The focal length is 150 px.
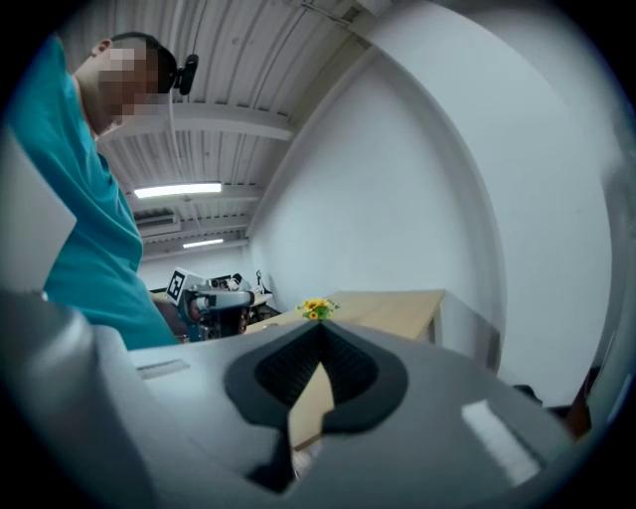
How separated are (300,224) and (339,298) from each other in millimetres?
1140

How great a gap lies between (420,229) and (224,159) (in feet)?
9.009

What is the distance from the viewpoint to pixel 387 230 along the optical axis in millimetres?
1023

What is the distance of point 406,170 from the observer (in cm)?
82.1

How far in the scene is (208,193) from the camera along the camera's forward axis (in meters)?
2.330

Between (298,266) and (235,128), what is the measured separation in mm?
1937

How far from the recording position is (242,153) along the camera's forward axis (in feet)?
6.453

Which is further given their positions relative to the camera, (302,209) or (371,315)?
(302,209)

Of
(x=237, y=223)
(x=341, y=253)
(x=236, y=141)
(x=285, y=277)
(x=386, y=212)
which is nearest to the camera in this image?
(x=386, y=212)

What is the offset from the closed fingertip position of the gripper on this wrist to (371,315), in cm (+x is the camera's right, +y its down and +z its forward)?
(28.3, 30.2, 64.8)

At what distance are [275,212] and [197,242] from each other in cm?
373.6

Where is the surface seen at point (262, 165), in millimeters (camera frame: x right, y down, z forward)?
(-1034, -1531, 2401)

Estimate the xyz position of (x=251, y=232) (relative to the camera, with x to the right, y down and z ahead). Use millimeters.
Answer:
(-2123, -568, 4409)

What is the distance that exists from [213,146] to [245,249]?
4.059 meters

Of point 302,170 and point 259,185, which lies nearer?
point 302,170

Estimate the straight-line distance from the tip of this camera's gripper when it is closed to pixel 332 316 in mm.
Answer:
867

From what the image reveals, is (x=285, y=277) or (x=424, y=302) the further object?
(x=285, y=277)

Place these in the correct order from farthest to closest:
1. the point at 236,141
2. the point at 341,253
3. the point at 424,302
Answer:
the point at 236,141, the point at 341,253, the point at 424,302

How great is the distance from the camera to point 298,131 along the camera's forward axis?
4.890ft

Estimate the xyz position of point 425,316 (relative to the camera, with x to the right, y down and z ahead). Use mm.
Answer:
(465, 292, 551)

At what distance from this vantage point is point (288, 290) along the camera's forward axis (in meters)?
2.694

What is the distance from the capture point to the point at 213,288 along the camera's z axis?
27.7 cm

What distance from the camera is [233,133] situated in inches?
60.49

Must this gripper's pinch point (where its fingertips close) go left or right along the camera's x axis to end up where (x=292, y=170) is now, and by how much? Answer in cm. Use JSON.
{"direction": "left", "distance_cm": 37.9}

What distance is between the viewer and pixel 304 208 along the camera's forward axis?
1.846 meters

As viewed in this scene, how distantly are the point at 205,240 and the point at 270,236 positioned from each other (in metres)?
3.336

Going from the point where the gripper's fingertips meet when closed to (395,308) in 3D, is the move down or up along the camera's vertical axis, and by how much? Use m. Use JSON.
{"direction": "down", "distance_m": 0.266}
